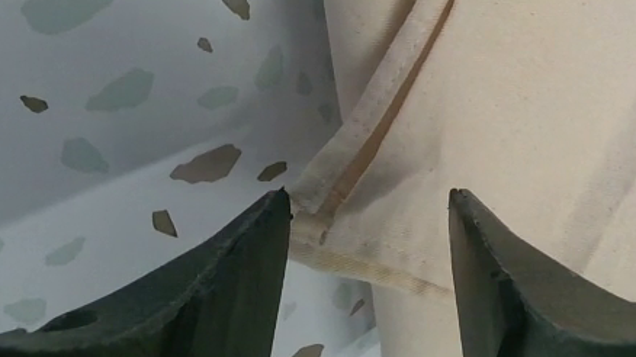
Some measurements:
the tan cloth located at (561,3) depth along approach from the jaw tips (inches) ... 2.2
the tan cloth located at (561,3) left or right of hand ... right
